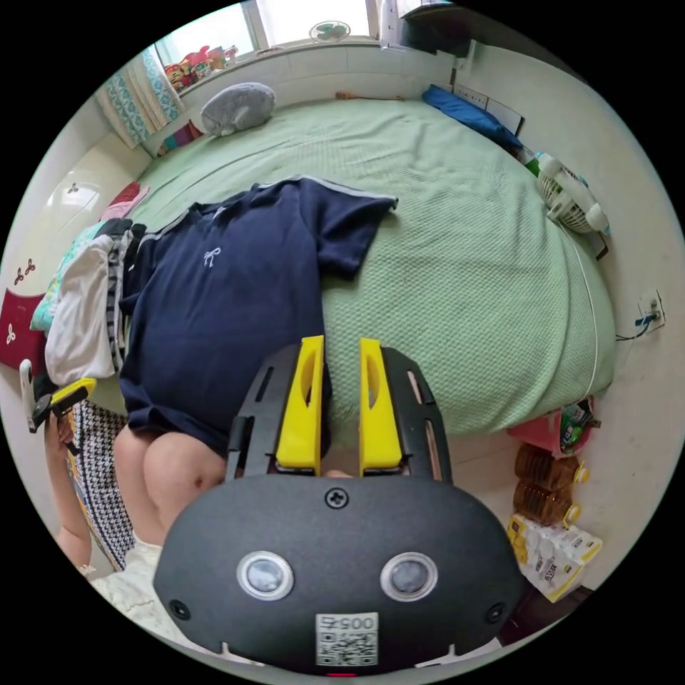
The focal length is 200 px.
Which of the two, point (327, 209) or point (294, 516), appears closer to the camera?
point (294, 516)

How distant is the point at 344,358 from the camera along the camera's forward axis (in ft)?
0.769

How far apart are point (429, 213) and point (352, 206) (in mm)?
134

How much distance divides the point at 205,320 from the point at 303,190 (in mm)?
256

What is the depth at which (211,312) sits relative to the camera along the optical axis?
24.7 centimetres

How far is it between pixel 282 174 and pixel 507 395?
0.593 meters

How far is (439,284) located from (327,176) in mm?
310

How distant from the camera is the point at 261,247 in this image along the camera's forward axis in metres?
0.262

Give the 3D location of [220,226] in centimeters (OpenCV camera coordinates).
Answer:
(-23.3, -22.2, 29.0)

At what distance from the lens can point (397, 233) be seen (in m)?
0.268

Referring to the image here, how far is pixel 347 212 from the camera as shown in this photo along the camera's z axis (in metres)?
0.259

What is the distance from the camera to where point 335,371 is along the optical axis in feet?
0.765

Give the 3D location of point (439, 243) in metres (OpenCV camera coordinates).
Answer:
(0.144, -0.157, 0.263)

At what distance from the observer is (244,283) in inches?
9.95

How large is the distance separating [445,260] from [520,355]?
18.0cm

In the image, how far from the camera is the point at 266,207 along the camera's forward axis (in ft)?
0.931

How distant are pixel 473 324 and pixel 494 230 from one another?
20.8cm

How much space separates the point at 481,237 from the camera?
26.6 cm

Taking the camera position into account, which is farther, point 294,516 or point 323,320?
point 323,320

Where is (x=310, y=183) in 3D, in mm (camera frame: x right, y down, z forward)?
(-58, -274, 270)
